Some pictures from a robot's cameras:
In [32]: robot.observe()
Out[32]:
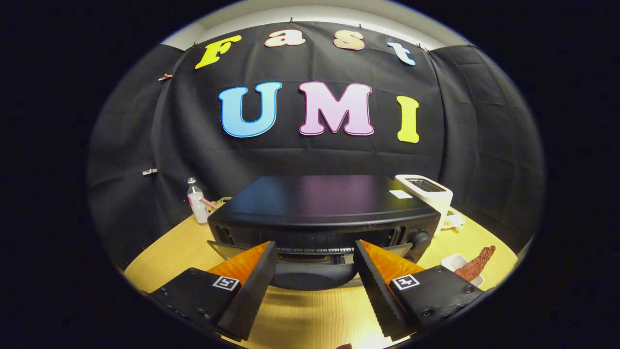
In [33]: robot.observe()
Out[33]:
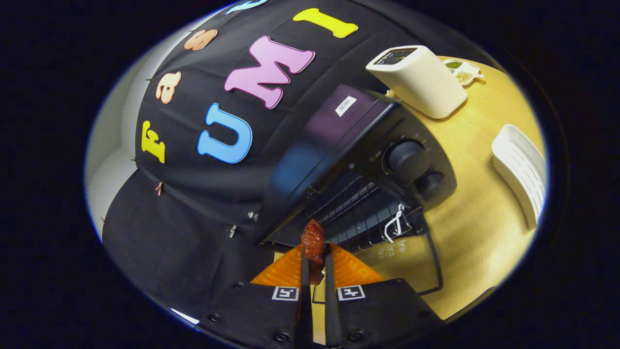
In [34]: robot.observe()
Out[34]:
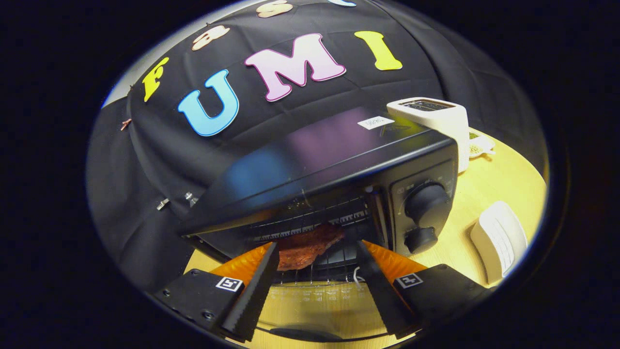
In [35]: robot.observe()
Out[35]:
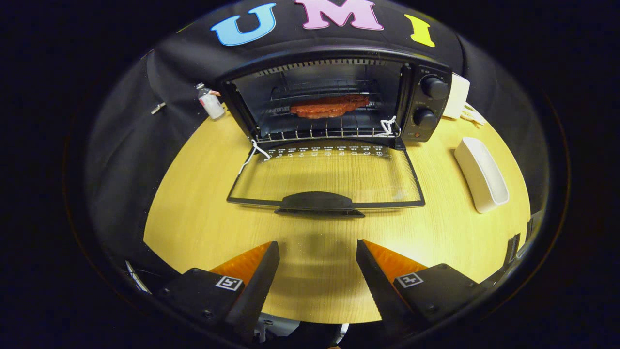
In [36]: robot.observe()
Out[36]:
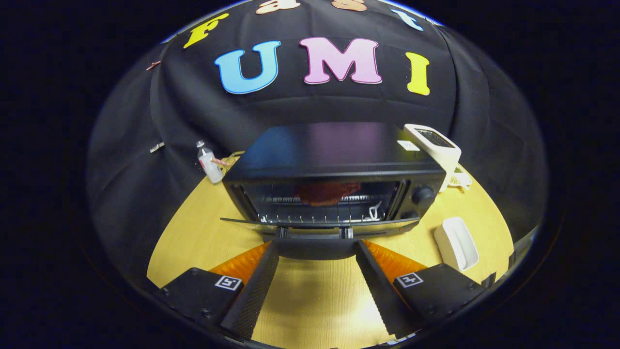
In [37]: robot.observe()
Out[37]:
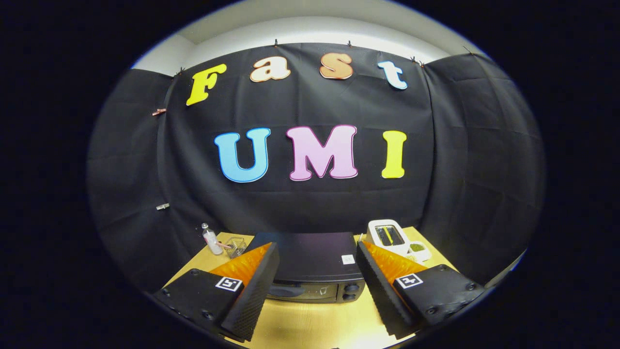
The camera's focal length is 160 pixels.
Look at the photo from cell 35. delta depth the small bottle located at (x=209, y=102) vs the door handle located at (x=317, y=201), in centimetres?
~18.1 cm

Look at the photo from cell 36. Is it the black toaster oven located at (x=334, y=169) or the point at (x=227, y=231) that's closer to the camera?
the black toaster oven located at (x=334, y=169)

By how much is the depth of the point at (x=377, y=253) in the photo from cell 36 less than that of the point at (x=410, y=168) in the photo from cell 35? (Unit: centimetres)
9.8 cm

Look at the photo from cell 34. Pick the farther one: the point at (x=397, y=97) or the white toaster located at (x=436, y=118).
the point at (x=397, y=97)

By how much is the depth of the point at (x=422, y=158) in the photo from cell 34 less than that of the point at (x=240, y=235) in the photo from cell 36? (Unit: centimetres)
22.7 cm

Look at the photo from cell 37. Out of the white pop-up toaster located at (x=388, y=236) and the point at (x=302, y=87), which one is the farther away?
the point at (x=302, y=87)

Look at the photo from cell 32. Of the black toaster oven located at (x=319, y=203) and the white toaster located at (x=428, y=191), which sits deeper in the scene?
the white toaster

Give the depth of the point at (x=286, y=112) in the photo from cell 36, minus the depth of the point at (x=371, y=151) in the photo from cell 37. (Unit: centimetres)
-14.9 cm

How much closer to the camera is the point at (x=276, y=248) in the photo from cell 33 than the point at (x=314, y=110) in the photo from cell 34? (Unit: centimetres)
30.7 cm

